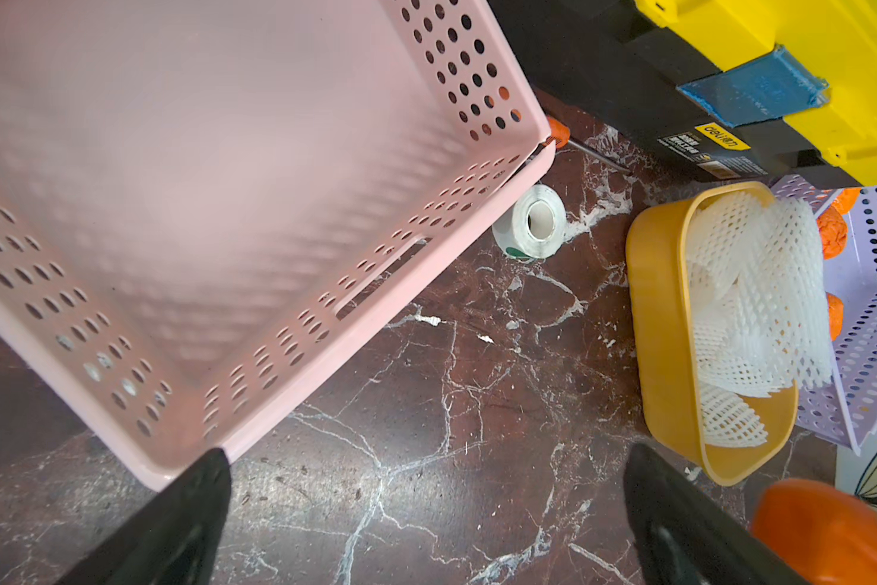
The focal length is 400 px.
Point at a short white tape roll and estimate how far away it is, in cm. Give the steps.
Location: (528, 231)
Edge pixels: (507, 254), (562, 201)
Size in pixels = √((562 - 507)² + (254 - 201)²) = 76 px
True size ≈ 5.9 cm
Distance = focal length · true size / size in pixels = 400 · 5.9 / 76 = 31.1 cm
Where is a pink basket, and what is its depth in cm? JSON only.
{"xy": [164, 152], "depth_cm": 22.5}
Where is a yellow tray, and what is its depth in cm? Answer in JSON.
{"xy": [655, 243], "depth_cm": 35.0}
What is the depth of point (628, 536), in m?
0.387
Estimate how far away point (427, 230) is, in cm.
23.7
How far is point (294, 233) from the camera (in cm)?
25.4
